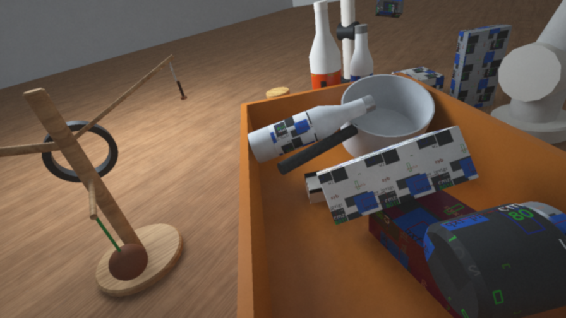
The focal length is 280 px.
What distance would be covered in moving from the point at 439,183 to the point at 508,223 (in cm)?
9.1

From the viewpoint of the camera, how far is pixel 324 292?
354 mm

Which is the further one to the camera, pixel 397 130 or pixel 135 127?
pixel 135 127

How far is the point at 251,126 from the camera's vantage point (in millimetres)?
682

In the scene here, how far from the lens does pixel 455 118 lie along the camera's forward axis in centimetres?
49.2

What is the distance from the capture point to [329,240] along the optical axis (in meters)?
0.42

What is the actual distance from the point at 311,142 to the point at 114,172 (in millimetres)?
555

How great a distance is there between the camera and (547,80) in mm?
481

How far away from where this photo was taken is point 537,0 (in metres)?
1.82

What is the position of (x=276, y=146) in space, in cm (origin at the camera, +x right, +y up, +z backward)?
(-1.1, 2.2, -48.7)

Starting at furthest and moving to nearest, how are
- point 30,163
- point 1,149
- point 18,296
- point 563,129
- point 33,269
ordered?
point 30,163, point 563,129, point 33,269, point 18,296, point 1,149

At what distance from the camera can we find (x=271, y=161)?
64.3 centimetres

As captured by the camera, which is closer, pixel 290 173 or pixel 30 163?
pixel 290 173

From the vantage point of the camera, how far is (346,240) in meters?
0.42

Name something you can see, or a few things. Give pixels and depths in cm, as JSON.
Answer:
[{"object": "bottle", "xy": [306, 128], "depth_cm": 47.9}, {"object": "pot", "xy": [388, 118], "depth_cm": 62.3}, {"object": "box", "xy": [397, 174], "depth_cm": 31.3}]

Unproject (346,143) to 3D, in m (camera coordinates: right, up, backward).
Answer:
(0.133, 0.032, -0.578)

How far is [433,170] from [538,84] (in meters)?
0.38

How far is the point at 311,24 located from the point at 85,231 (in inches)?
102.32
